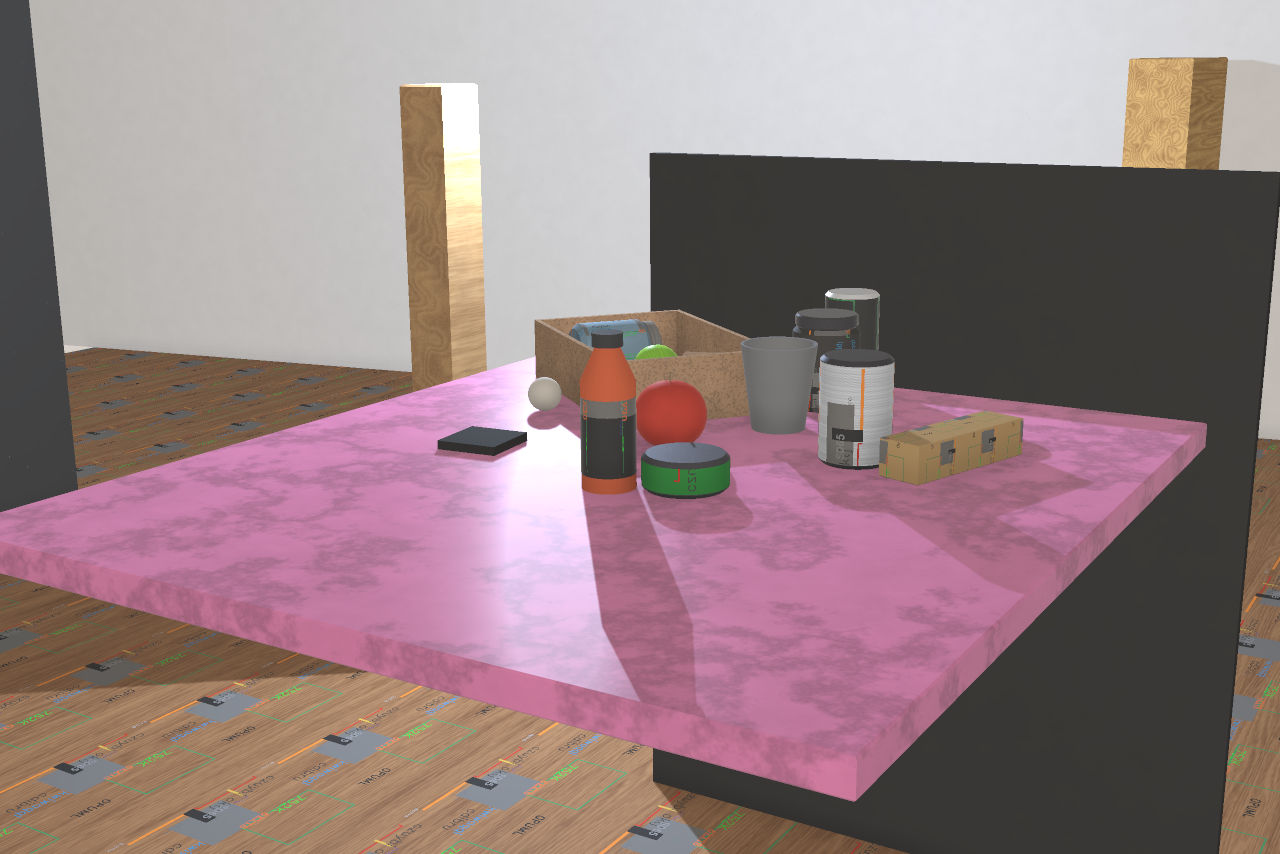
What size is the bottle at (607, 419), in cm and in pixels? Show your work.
Actual size ≈ 15.6 cm
Opposite edges: (606, 329), (609, 494)
Size in the image = √((609 − 606)² + (494 − 329)²) = 165 px
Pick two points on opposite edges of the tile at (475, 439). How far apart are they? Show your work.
Actual size ≈ 7.8 cm
Opposite edges: (446, 437), (518, 444)
Size in the image = √((518 − 446)² + (444 − 437)²) = 72 px
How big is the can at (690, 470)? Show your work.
Actual size ≈ 8.3 cm
Opposite edges: (641, 470), (729, 470)
Size in the image = 729 − 641 = 88 px
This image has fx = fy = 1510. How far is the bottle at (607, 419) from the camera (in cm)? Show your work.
Distance from the camera = focal length × actual size / size in the image = 1510 × 15.6 / 165 = 142.8 cm
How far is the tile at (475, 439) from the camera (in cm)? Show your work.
Distance from the camera = focal length × actual size / size in the image = 1510 × 7.8 / 72 = 163.6 cm
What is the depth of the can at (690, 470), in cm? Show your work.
Distance from the camera = focal length × actual size / size in the image = 1510 × 8.3 / 88 = 142.4 cm
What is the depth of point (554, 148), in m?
5.423
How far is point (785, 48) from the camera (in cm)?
503.5
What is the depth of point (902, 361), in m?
2.147
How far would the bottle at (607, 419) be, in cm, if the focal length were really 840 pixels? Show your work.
Distance from the camera = focal length × actual size / size in the image = 840 × 15.6 / 165 = 79.4 cm
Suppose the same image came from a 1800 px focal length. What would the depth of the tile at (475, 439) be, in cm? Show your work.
Distance from the camera = focal length × actual size / size in the image = 1800 × 7.8 / 72 = 195.0 cm
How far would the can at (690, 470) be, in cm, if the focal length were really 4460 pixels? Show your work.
Distance from the camera = focal length × actual size / size in the image = 4460 × 8.3 / 88 = 420.7 cm
